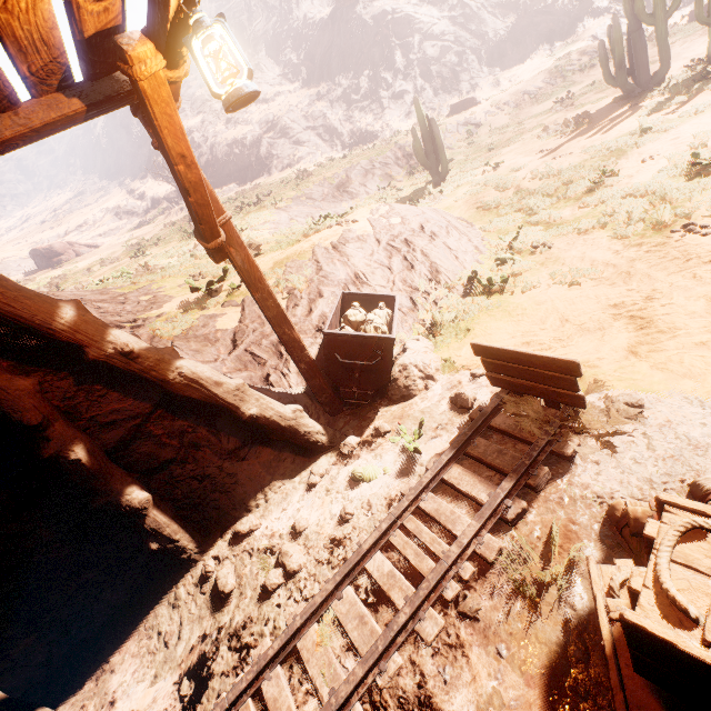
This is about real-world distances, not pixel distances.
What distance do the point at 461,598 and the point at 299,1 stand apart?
86971mm

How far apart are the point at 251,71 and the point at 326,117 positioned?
52937 millimetres

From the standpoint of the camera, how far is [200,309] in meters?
6.86

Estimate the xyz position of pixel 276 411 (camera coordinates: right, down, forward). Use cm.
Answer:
(-101, 71, 452)

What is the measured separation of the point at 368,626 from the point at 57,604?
377 cm

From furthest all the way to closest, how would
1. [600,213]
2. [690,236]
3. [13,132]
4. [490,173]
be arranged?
1. [490,173]
2. [600,213]
3. [690,236]
4. [13,132]

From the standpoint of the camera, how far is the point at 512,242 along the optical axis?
869 cm

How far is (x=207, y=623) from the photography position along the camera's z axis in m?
3.83

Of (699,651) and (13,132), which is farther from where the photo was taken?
(13,132)

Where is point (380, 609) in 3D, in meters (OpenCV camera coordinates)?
(0.22, 2.19, 3.06)

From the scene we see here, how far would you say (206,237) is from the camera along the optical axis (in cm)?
376

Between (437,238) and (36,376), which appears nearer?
(36,376)

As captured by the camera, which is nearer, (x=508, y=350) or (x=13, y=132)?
(x=13, y=132)

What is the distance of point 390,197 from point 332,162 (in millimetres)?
13946

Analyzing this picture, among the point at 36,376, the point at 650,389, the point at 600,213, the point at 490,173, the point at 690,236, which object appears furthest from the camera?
the point at 490,173

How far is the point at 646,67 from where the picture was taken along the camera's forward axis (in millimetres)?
15281

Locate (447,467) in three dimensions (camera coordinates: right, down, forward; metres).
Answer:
(0.98, 1.19, 3.80)

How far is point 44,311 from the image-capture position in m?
3.18

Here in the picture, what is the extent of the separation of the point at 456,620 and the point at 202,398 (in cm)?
322

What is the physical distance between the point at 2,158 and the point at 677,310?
394ft

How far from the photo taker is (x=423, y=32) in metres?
42.8

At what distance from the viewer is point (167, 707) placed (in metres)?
3.27

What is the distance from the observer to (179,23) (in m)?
2.06
